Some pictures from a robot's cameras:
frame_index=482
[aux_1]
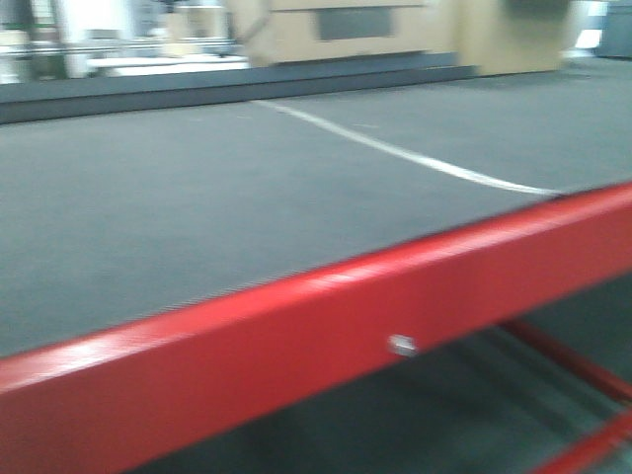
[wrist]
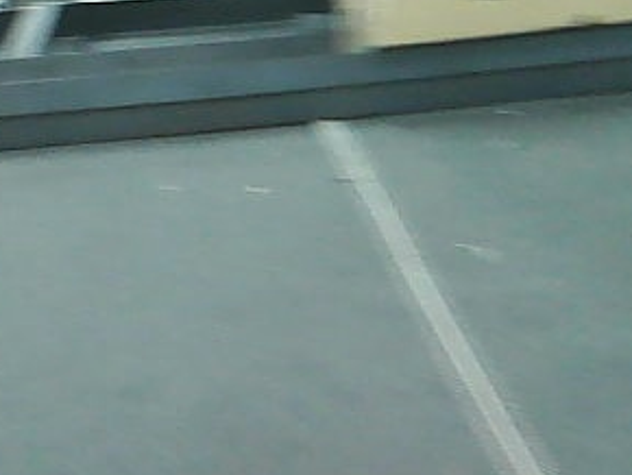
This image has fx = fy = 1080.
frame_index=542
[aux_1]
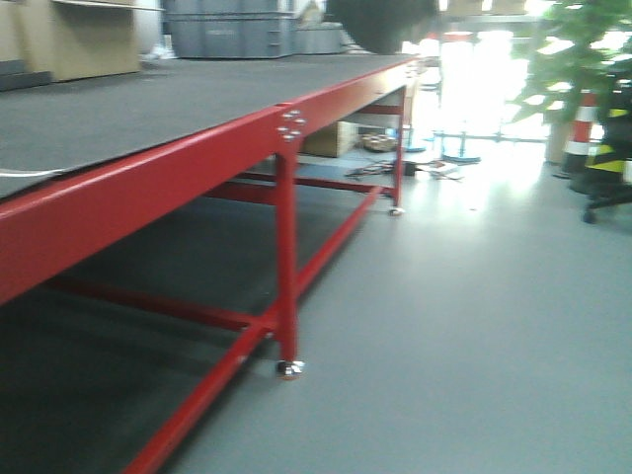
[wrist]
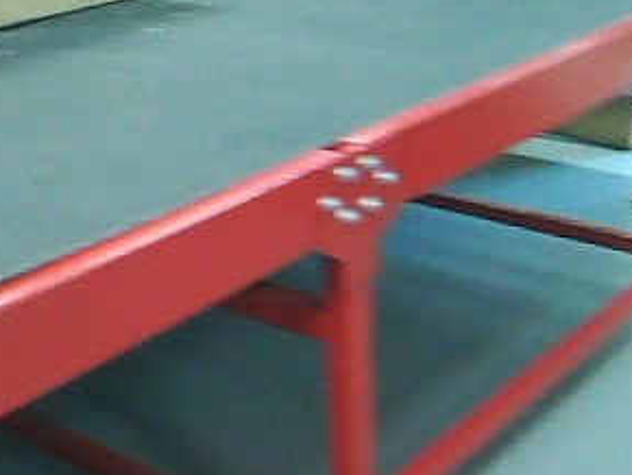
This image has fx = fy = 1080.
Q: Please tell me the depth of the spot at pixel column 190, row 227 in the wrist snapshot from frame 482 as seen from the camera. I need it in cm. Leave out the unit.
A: 99.4
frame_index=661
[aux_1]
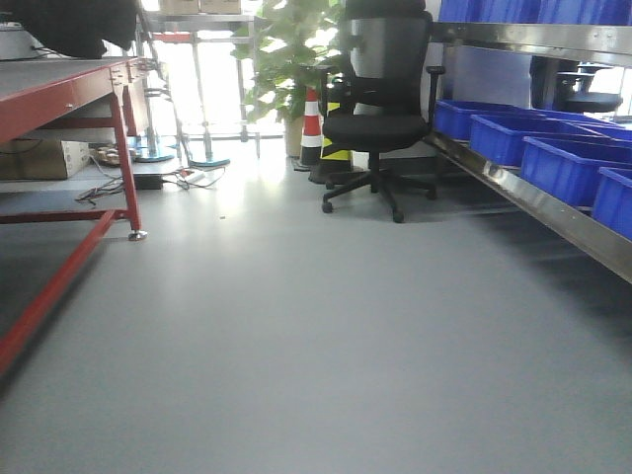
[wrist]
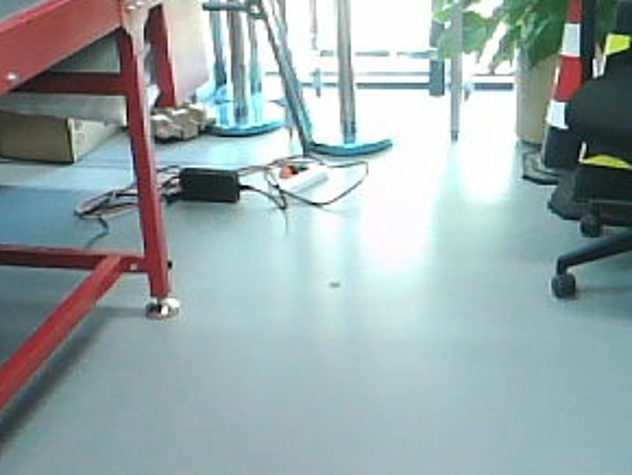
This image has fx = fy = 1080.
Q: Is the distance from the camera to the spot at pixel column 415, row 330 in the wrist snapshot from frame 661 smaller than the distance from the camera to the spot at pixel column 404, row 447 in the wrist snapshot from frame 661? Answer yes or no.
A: no
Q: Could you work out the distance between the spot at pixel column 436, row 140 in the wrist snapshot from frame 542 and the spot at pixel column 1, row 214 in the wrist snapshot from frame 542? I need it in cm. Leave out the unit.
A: 49.9
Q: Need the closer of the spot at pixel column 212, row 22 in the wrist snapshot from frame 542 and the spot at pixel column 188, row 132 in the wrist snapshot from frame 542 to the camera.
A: spot at pixel column 188, row 132 in the wrist snapshot from frame 542
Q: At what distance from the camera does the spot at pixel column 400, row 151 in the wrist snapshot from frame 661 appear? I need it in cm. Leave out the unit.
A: 332.9
